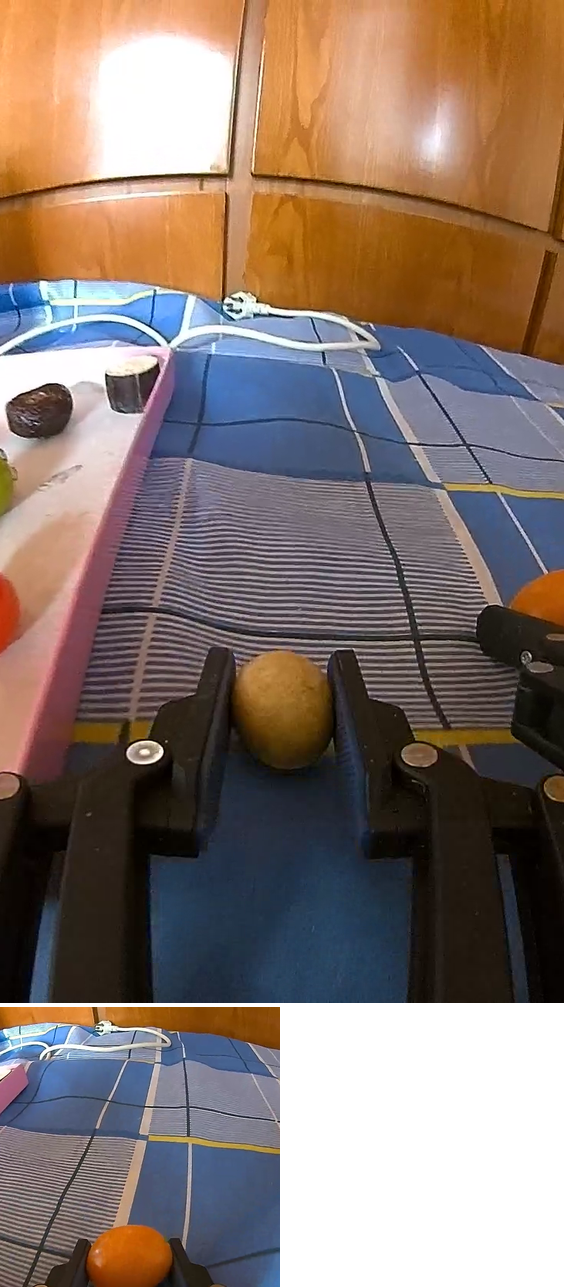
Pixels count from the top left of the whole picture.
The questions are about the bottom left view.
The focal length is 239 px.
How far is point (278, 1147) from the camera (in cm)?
17.7
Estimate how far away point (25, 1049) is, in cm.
38.2
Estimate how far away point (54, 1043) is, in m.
0.385
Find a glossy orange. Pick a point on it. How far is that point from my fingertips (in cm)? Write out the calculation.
Where the fingertips would meet: at (129, 1247), depth ~ 12.9 cm
Glossy orange: at (129, 1261), depth ~ 9.5 cm
Ahead = object depth - fingertip depth = 9.5 - 12.9 = -3.4 cm
Right of the fingertips ~ 0.0 cm
Down from the fingertips ~ -0.4 cm
Straight-line distance = sqrt(ahead**2 + right**2 + down**2) = sqrt((-3.4)**2 + 0.0**2 + (-0.4)**2) = 3.4 cm
